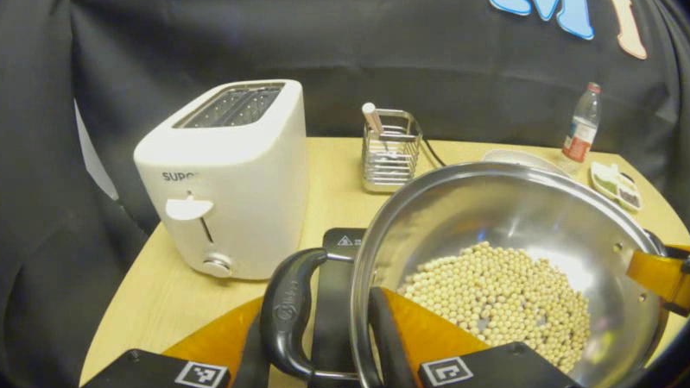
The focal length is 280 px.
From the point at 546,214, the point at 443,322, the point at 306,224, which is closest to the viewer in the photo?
the point at 443,322

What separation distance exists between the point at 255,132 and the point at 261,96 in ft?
0.41

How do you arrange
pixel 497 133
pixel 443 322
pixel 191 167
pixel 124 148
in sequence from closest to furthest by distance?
pixel 443 322 < pixel 191 167 < pixel 124 148 < pixel 497 133

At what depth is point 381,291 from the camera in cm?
14.4

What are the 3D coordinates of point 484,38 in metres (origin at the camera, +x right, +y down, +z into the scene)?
(0.307, -0.362, 0.441)

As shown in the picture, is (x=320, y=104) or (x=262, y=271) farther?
(x=320, y=104)

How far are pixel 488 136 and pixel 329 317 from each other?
2.003 ft

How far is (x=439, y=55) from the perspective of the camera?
471 mm

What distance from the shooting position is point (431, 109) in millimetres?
556

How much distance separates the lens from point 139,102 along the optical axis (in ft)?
1.43

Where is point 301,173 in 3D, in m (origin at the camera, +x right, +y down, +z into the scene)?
(-0.053, -0.028, 0.338)

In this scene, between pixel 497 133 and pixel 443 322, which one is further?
pixel 497 133

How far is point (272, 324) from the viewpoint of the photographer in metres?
0.10

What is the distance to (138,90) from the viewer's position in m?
0.42

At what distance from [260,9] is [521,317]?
2.006ft

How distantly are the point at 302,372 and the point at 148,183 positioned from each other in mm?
192

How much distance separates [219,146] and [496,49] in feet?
1.96

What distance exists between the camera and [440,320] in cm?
11.0

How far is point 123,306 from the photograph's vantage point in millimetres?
220

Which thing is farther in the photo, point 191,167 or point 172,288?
point 172,288

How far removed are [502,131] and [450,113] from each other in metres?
0.17

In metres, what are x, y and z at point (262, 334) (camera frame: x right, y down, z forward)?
(-0.034, 0.070, 0.101)

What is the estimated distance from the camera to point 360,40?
44.2 cm
